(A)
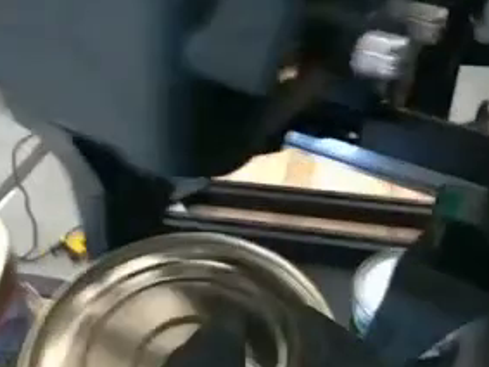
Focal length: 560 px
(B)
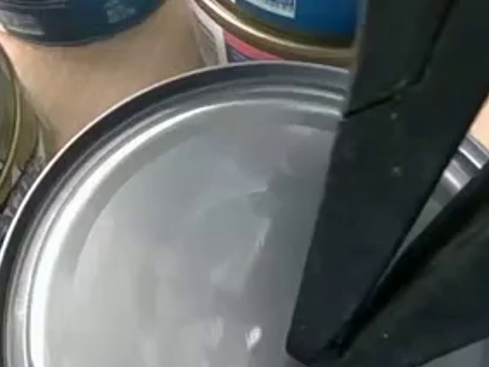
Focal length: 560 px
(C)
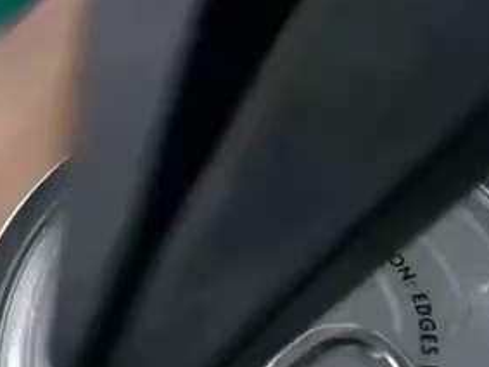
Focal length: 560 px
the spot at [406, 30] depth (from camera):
3.9 cm.
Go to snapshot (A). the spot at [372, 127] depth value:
13.6 cm.
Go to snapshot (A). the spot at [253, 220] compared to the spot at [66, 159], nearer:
The spot at [66, 159].
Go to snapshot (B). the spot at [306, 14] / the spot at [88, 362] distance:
8.2 cm.
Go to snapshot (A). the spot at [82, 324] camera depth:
15.5 cm.
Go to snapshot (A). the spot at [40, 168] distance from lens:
212.9 cm.
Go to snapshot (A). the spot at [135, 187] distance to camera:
17.5 cm.
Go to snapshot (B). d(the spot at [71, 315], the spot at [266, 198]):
3.5 cm.
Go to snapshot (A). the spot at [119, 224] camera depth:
17.2 cm.
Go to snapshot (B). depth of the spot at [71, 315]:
8.2 cm.
